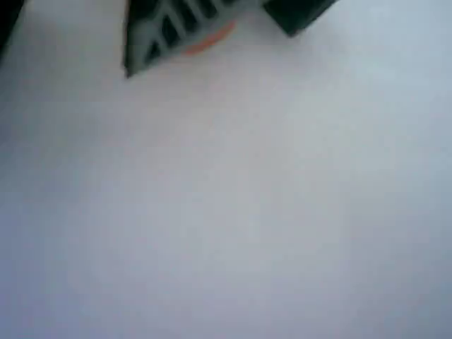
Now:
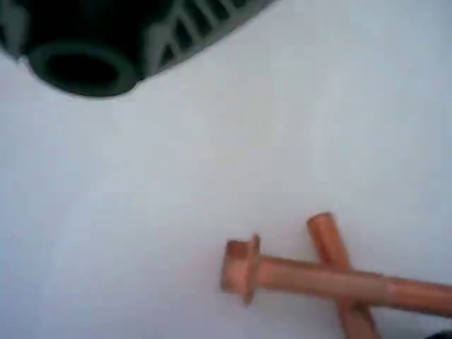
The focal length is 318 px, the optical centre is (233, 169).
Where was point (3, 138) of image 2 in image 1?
[97, 326]
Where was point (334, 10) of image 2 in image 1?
out of view
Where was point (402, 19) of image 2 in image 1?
out of view
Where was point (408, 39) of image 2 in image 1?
out of view
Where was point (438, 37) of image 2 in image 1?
out of view
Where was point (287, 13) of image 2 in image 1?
out of view
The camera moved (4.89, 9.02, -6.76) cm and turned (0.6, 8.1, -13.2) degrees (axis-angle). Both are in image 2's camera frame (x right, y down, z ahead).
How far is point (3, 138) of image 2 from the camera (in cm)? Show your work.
In image 1: (97, 326)
Lens distortion: small
Corrected for the turn = (97, 326) rotated by (-0.6, -8.1, 13.2) degrees = (3, 300)
Parallax in y = 300 - 138 = 162 px
Pixels from centre = 300 - 169 = 131 px
Depth = (focal length · move down - pixels from centre · move ahead) / parallax = (318 · 9.02 - 131 · (-6.76)) / 162 = (2868.36 - (-885.56)) / 162 = 3753.92 / 162 = 23.2 cm
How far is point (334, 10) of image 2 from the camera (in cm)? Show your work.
In image 1: out of view, so can't triangulate
Estimated depth ≈ 19.8 cm
